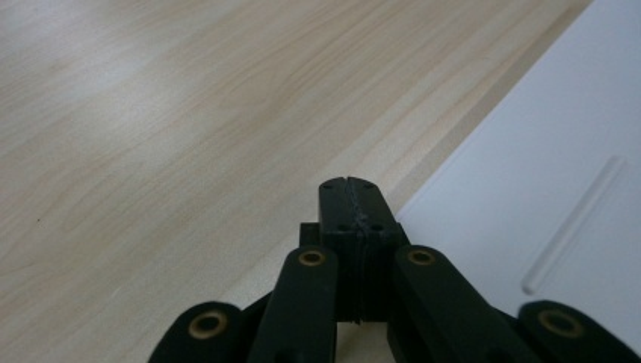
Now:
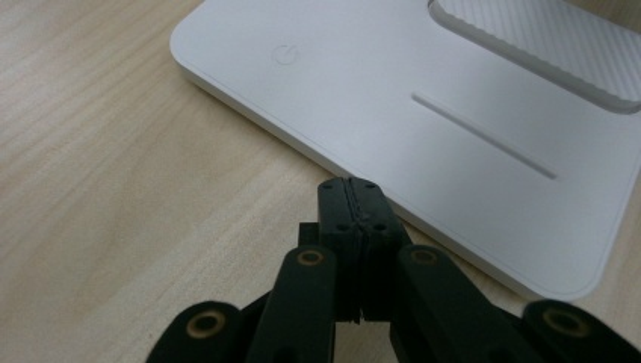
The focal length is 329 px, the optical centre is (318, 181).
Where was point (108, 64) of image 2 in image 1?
hidden
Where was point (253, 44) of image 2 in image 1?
out of view
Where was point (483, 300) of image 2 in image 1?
on the gripper
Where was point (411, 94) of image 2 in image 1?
out of view
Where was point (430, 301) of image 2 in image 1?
on the gripper
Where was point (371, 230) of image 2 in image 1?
on the gripper
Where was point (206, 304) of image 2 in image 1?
on the gripper
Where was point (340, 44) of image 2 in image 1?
out of view
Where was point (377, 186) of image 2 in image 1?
moved
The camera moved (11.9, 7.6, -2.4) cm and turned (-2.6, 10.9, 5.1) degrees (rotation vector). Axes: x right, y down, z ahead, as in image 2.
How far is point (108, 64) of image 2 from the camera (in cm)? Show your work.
Same point in image 1: hidden, so can't triangulate
Estimated depth ≈ 13.3 cm
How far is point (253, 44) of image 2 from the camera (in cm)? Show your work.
Same point in image 1: out of view, so can't triangulate
Estimated depth ≈ 12.5 cm
